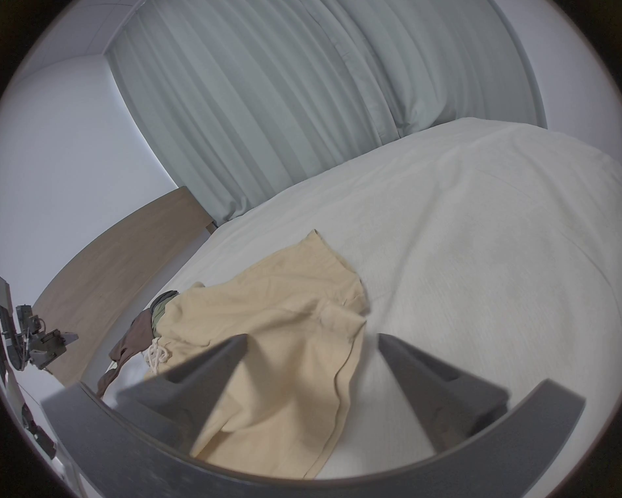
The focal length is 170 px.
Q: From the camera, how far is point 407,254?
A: The depth of point 407,254 is 17.2 cm.
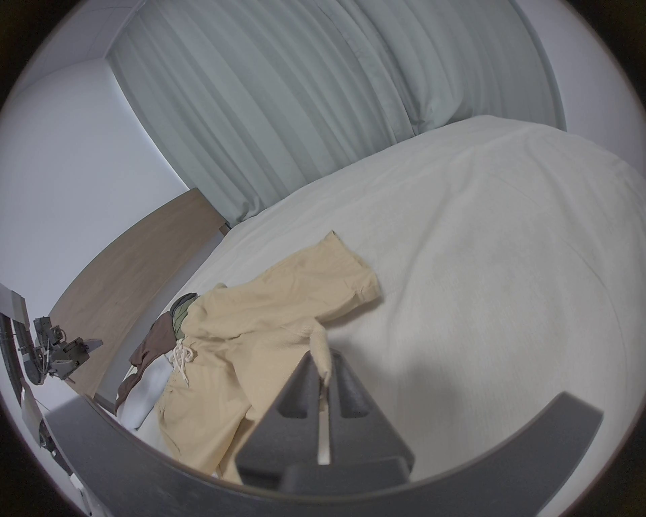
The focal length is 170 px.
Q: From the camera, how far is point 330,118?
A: The depth of point 330,118 is 81.9 cm.
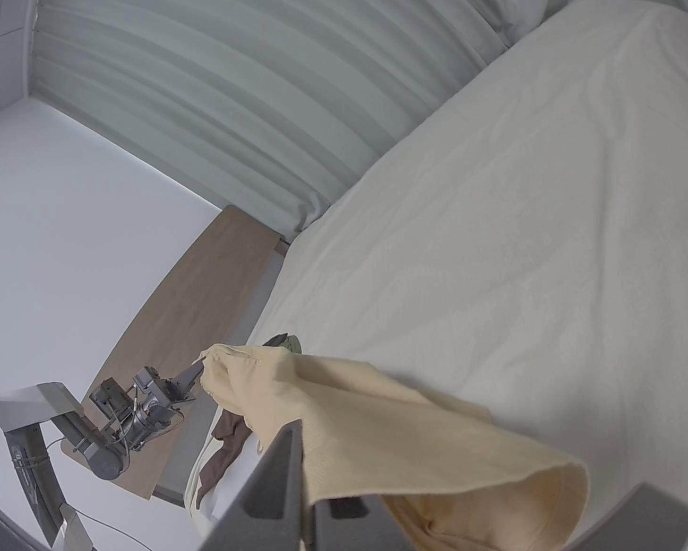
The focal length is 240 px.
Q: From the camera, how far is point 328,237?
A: The depth of point 328,237 is 97.9 cm.
